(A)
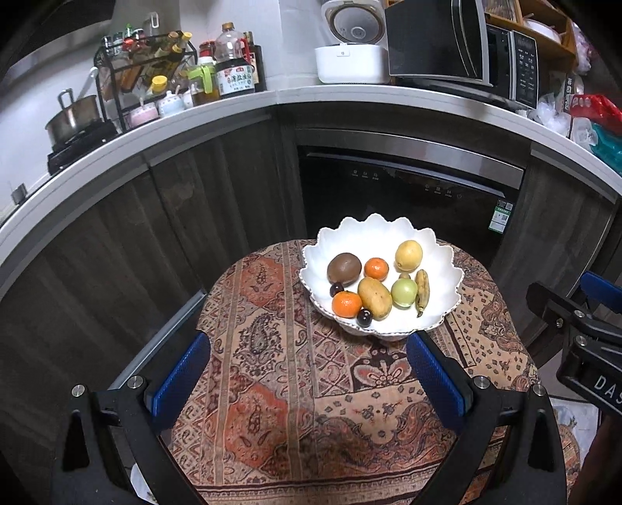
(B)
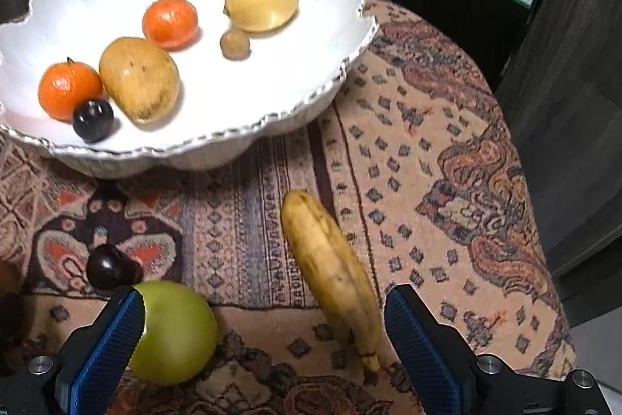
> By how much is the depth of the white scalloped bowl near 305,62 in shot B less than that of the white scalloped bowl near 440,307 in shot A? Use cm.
9.2 centimetres.
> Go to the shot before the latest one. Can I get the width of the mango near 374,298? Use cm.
~4.9 centimetres.
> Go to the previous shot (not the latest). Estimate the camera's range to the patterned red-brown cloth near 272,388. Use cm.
~30.9 centimetres.
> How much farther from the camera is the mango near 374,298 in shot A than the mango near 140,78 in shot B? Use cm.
15.5 centimetres.
